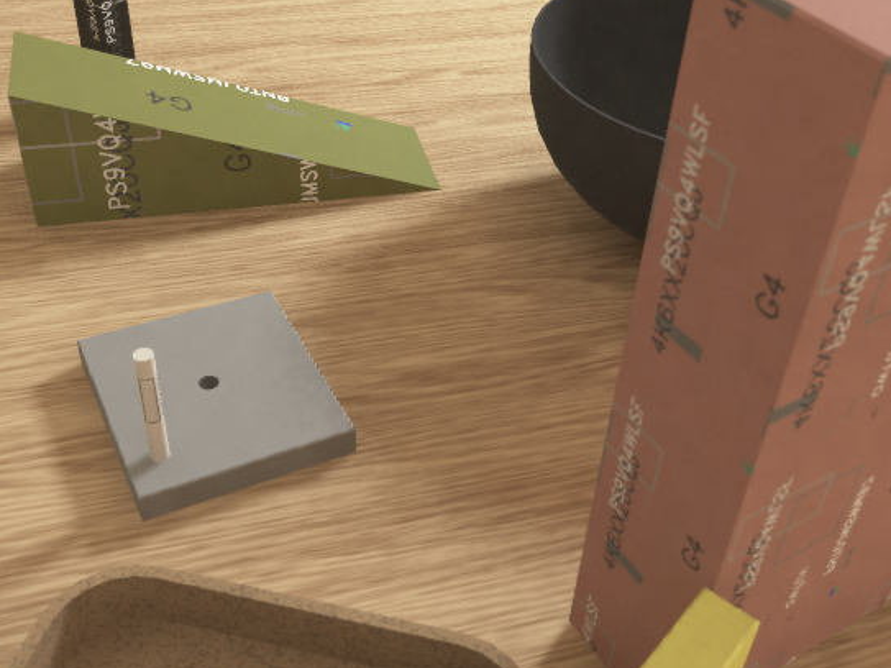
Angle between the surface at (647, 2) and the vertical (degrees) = 6
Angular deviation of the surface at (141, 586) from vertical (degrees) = 0
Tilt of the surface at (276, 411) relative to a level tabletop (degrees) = 0
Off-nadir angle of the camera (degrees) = 50
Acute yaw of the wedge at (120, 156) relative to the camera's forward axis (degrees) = 74
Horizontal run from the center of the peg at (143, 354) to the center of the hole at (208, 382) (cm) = 3
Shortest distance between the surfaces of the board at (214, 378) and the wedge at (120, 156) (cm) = 7
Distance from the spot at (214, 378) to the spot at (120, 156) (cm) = 11
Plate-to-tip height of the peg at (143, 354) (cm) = 4
